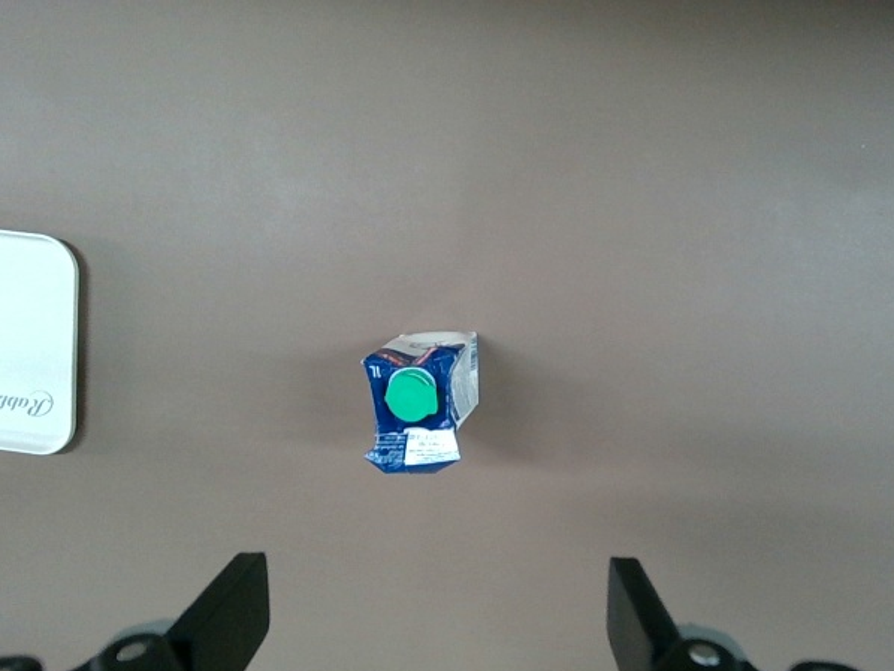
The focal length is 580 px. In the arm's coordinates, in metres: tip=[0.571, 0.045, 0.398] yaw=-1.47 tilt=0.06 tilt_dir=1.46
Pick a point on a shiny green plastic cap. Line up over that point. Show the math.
Shiny green plastic cap: pixel (411, 396)
Where the gripper would land: (490, 379)
Gap right in the image ≈ -0.042 m
Gap up in the image ≈ 0.017 m, ignoring height (the point only appears below the landing spot because of the viewpoint)
Image right, in the arm's axes = (cos(yaw), sin(yaw)) = (cos(-1.47), sin(-1.47)) = (0.101, -0.995)
Image up, in the arm's axes = (-sin(yaw), cos(yaw)) = (0.995, 0.101)
Move = gap right × image right + gap up × image up = -0.042 × (0.101, -0.995) + 0.017 × (0.995, 0.101) = (0.013, 0.044) m
Goal = tip + move = (0.571, 0.045) + (0.013, 0.044) = (0.584, 0.089) m
Length of the move = √(0.013² + 0.044²) = 0.046 m
Lined up to begin with (within 0.02 m)? 0.046 ≥ 0.02, so no
